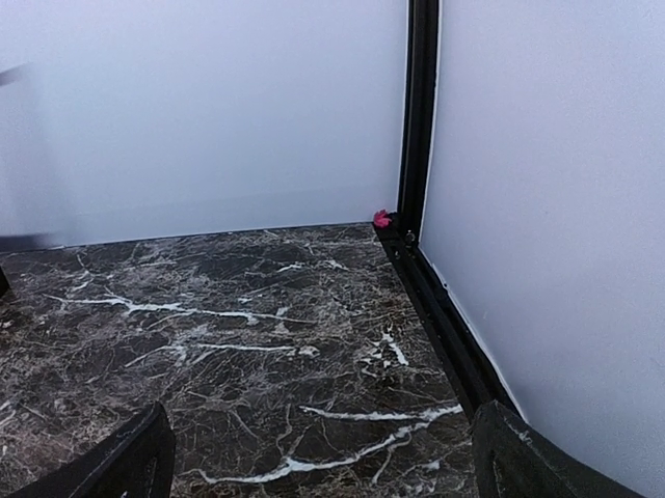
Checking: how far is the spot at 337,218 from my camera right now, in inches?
19.9
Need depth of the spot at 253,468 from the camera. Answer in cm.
19.5
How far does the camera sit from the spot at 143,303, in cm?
33.3
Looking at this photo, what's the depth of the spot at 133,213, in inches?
17.6
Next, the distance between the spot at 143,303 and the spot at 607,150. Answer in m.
0.415
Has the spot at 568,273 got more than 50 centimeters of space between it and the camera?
Nope
